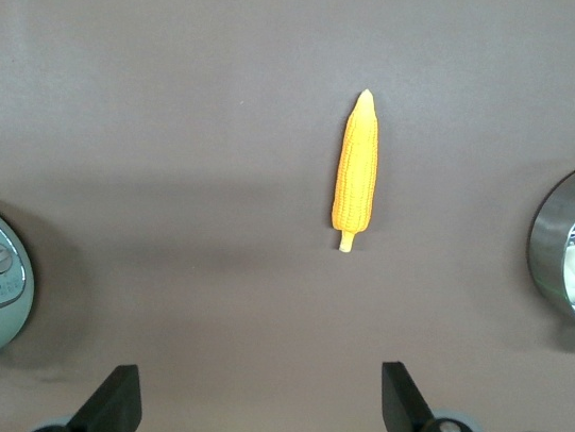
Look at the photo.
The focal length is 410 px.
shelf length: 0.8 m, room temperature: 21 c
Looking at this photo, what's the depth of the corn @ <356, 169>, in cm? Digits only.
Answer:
51.1
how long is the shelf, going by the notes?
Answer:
0.8 m
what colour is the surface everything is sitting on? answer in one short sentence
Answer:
it's a greyish brown.
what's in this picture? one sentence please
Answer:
a yellow toy-looking corn cob lies on a plain greyish surface, with a silver round object partly in view on the right, a pale green rounded object on the left and two dark gripper fingers at the bottom.
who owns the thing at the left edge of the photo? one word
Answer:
unknown
